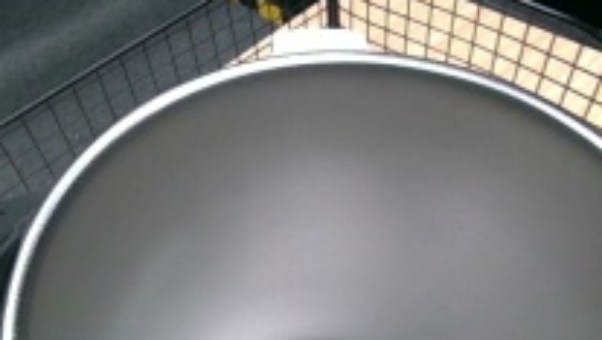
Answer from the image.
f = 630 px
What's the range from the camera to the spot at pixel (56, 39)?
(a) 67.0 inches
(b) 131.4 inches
a

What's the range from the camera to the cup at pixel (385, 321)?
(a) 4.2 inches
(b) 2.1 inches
a

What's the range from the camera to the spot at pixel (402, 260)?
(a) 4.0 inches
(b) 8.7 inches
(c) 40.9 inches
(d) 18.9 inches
a

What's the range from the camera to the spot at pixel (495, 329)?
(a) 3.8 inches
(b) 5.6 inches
a

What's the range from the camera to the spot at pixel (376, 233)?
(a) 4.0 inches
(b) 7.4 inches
a

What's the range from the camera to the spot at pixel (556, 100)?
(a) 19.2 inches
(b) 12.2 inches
a

